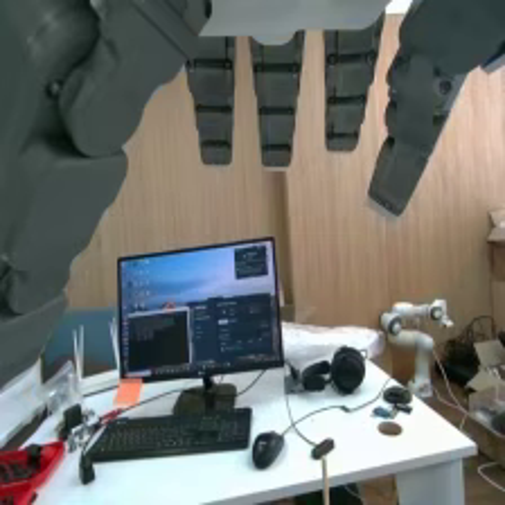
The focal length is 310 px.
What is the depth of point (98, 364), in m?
2.256
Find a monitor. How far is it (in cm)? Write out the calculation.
Position in the image: (208, 312)
Endpoints: (121, 319), (278, 303)
Size in the image = √((278 − 121)² + (319 − 303)²) = 158 px
True size ≈ 52.7 cm
Distance = focal length × true size / size in the image = 310 × 52.7 / 158 = 103.4 cm
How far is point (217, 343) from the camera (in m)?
1.011
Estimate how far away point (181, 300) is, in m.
1.032
